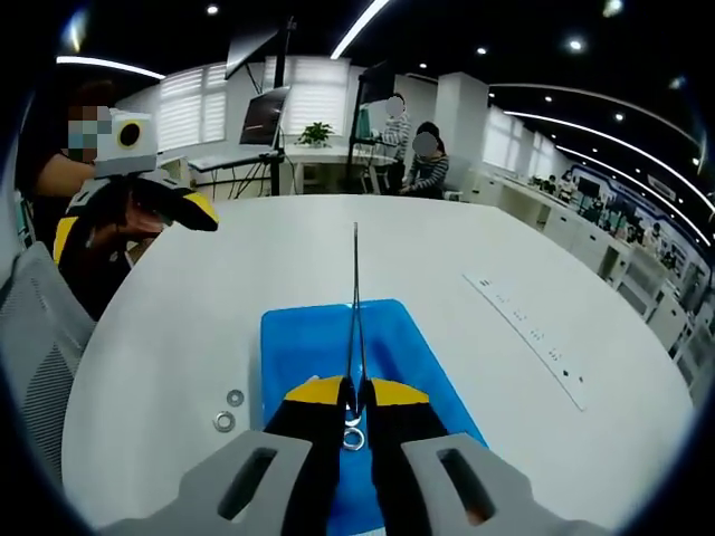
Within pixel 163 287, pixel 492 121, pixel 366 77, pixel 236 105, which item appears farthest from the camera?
pixel 492 121

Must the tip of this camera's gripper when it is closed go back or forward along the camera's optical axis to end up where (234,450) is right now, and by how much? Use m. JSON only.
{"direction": "back", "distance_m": 0.081}

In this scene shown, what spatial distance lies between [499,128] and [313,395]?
5630 mm

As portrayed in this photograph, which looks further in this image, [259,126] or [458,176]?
[458,176]

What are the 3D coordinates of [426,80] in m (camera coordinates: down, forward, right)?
(-3.612, 3.239, 1.267)

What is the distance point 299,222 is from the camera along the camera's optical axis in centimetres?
46.6

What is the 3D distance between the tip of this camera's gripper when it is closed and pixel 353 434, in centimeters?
6.1

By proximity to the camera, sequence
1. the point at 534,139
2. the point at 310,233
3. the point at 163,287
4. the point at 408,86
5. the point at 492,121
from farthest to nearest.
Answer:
1. the point at 534,139
2. the point at 492,121
3. the point at 408,86
4. the point at 310,233
5. the point at 163,287

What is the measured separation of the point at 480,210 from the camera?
777mm

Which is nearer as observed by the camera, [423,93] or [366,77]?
[366,77]

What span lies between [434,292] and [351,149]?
5.446 ft

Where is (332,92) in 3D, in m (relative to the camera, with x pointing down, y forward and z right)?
(-3.076, 3.160, -0.457)

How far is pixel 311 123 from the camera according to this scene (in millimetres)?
3380

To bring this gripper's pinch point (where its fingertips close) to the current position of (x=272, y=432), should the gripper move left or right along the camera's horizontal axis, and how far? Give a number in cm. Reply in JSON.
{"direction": "left", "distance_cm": 3.1}

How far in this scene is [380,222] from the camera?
0.51 meters

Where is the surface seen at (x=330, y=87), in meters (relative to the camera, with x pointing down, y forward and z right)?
(-3.143, 3.101, -0.494)

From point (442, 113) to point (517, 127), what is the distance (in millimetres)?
2354

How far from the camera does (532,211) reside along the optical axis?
2.65 m

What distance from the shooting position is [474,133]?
3170 millimetres

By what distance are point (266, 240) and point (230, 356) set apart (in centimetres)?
24.6

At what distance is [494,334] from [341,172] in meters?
2.54

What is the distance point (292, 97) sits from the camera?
303.5cm

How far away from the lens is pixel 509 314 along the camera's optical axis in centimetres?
28.2

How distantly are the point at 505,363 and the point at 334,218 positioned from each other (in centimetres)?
42.6

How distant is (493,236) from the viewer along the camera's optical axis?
0.55 meters

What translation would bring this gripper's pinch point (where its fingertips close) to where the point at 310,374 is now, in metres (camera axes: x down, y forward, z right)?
(0.027, 0.061, -0.046)

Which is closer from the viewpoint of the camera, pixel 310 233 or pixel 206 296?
pixel 206 296
